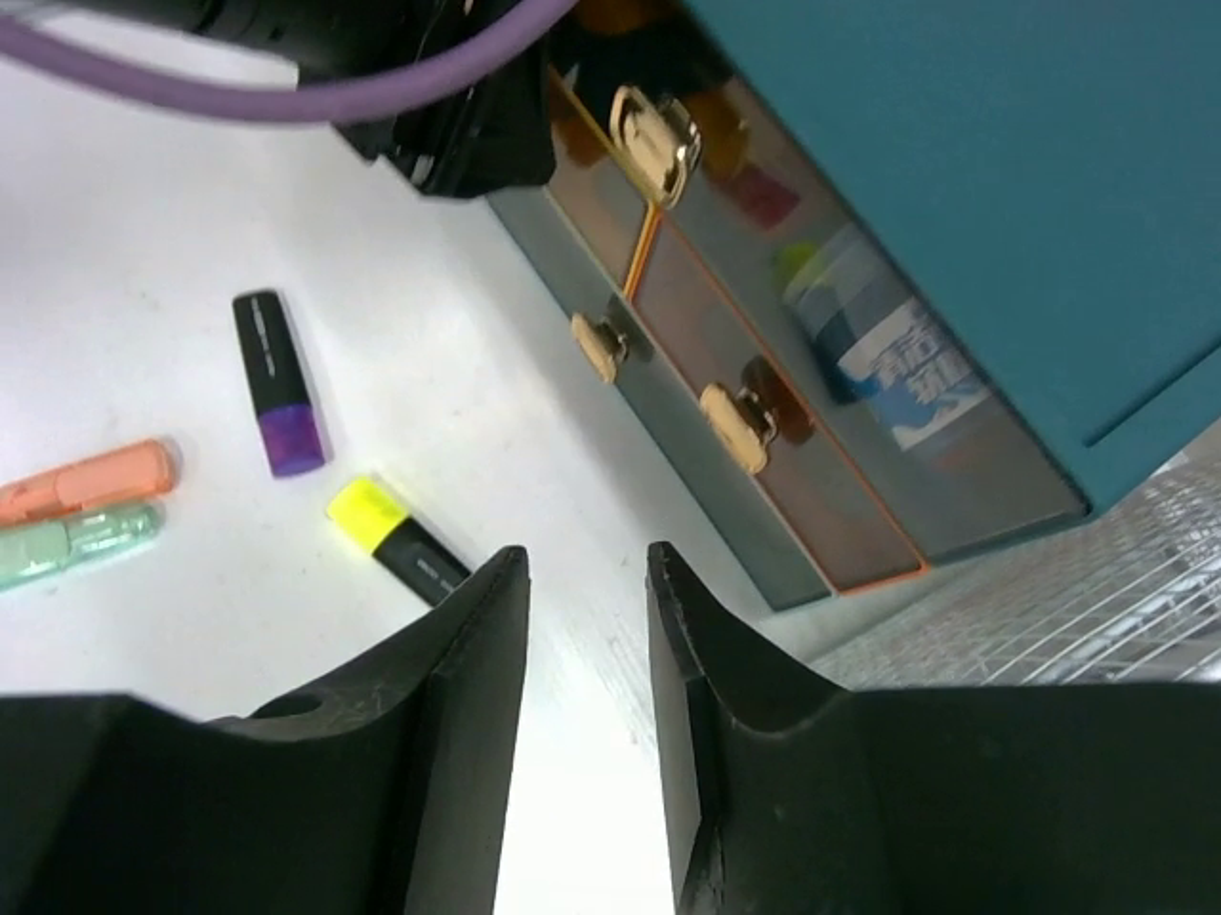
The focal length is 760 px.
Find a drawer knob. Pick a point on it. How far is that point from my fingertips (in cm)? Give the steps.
Where the fingertips would meet: at (587, 560), depth ≈ 14.9 cm
Drawer knob: at (745, 424), depth ≈ 28.8 cm
Ahead = object depth - fingertip depth = 28.8 - 14.9 = 13.9 cm
Right of the fingertips ≈ 5.5 cm
Down from the fingertips ≈ -3.4 cm
Total distance = sqrt(ahead^2 + right^2 + down^2) = sqrt(13.9^2 + 5.5^2 + (-3.4)^2) = 15.3 cm
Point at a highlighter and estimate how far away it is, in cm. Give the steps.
Position in the image: (138, 471)
Edges: (77, 463), (91, 507)
Size in pixels = sqrt((91 - 77)^2 + (507 - 463)^2) = 46 px
Real size ≈ 2.3 cm
Depth = focal length * real size / size in pixels = 760 * 2.3 / 46 = 38.0 cm
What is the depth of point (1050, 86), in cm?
22.3
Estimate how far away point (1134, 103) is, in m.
0.227
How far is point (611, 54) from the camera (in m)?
0.249
